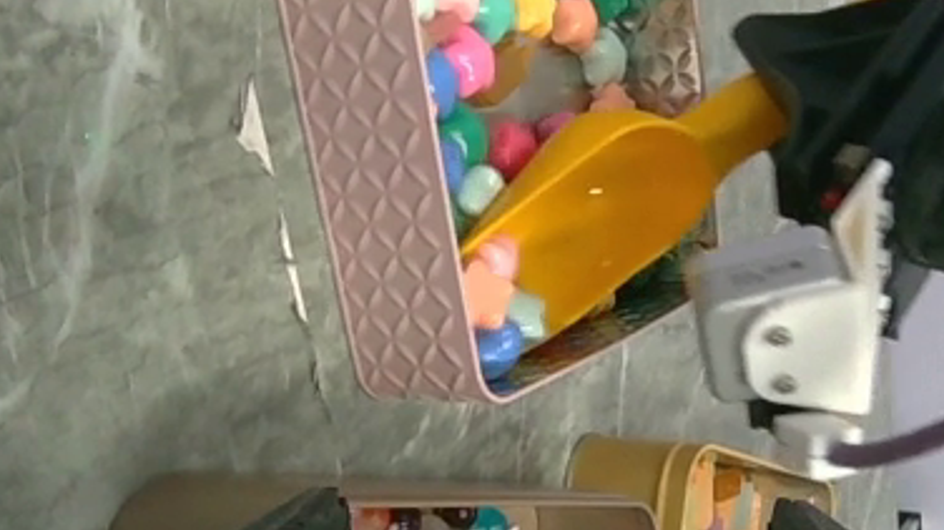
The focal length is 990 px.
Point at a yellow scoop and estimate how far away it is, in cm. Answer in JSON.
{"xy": [618, 182], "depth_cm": 34.7}
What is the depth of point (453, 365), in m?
0.30
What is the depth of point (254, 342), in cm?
28.0
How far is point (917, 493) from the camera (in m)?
0.92
